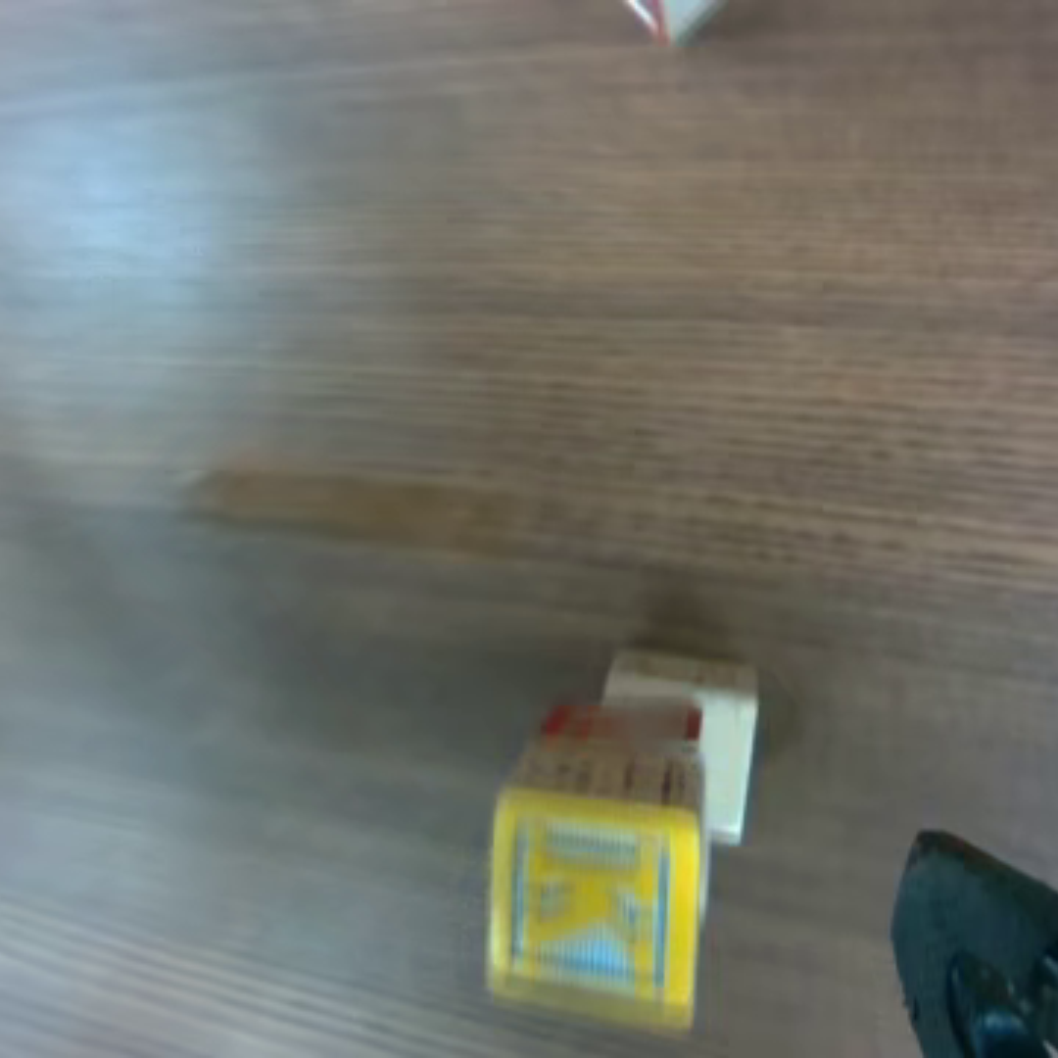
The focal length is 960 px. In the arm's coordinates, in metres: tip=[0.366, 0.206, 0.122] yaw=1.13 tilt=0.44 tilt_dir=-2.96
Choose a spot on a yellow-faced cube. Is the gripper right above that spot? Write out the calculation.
Yellow-faced cube: pixel (601, 841)
Where the gripper would land: (590, 638)
Gap right in the image ≈ 0.012 m
Gap up in the image ≈ -0.013 m
Image right, in the arm's axes = (cos(yaw), sin(yaw)) = (cos(1.13), sin(1.13)) = (0.427, 0.904)
Image up, in the arm's axes = (-sin(yaw), cos(yaw)) = (-0.904, 0.427)
Move = gap right × image right + gap up × image up = 0.012 × (0.427, 0.904) + (-0.013) × (-0.904, 0.427) = (0.017, 0.005) m
Target = tip + move = (0.366, 0.206) + (0.017, 0.005) = (0.383, 0.211) m
Distance to move = √(0.017² + 0.005²) = 0.018 m
Lined up (within 0.02 m)? 0.018 < 0.02, so yes
